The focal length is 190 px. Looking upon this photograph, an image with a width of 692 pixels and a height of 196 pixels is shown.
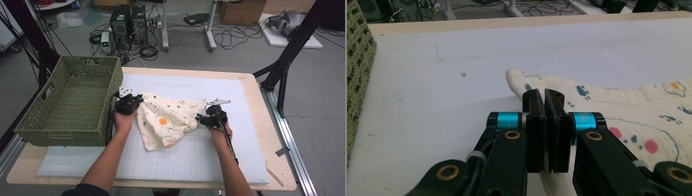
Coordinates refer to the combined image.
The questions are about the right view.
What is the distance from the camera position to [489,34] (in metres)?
0.255

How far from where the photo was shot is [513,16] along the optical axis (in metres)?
1.754

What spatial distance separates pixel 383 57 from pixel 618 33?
327 millimetres

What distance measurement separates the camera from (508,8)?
5.915 feet

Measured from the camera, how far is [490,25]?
27.4cm

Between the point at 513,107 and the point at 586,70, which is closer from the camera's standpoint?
the point at 513,107

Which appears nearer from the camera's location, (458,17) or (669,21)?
(669,21)

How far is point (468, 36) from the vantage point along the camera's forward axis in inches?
9.65

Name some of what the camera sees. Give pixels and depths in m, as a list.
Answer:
- cloth (643, 106): 0.186 m

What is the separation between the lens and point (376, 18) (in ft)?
3.767

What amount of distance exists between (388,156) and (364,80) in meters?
0.079

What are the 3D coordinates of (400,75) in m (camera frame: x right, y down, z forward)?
(-0.115, -0.021, 0.183)

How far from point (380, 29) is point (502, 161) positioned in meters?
0.266

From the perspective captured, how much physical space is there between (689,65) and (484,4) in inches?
78.32

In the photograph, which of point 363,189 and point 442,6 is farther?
point 442,6

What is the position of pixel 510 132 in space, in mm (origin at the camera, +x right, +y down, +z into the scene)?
(-3, 13, 72)

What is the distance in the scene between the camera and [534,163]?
78 mm

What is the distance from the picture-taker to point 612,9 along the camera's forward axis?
2021mm
